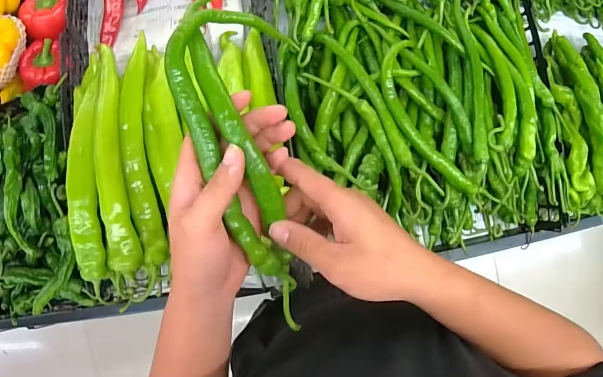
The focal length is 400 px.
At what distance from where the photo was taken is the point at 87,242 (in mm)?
394

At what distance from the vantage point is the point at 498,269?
4.666 ft

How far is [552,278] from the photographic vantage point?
4.799 feet

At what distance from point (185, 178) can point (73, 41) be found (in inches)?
15.58

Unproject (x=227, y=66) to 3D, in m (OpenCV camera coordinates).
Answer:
(-0.089, -0.148, 0.456)

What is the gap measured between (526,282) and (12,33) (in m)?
1.816

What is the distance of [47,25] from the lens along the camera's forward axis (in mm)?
455

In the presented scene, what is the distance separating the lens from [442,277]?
274mm

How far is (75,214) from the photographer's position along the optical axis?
393mm

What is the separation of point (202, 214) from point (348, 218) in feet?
0.331

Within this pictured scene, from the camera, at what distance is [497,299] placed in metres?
0.270

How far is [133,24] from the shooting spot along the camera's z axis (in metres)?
0.549

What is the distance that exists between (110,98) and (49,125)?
10.8 cm

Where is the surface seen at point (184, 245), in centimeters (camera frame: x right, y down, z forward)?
(-7.8, 3.7, 25.4)

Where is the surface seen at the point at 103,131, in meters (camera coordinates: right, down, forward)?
(-0.214, -0.065, 0.389)

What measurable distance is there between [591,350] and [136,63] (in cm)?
56.8

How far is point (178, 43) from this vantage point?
267 millimetres

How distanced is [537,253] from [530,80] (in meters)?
1.284
